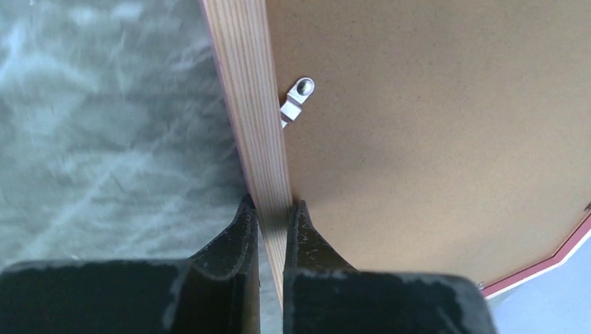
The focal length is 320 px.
1. Given the point at 12,57 and the point at 381,280, return the one farther from the camera.
The farther one is the point at 12,57.
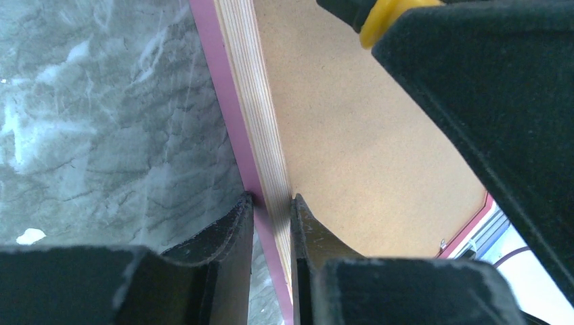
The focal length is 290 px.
2. Given the point at 91,114 and the point at 323,180, return the one farther from the camera.
The farther one is the point at 323,180.
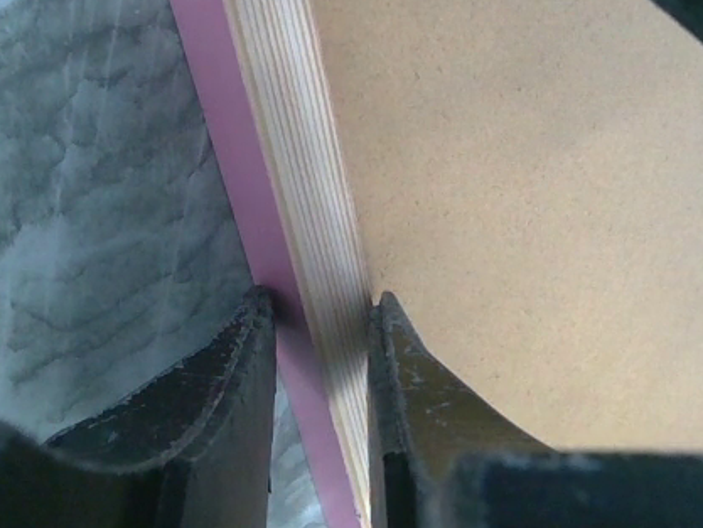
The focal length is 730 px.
3. Given the point at 508,56 and the point at 98,110, return the one farther from the camera.
The farther one is the point at 508,56.
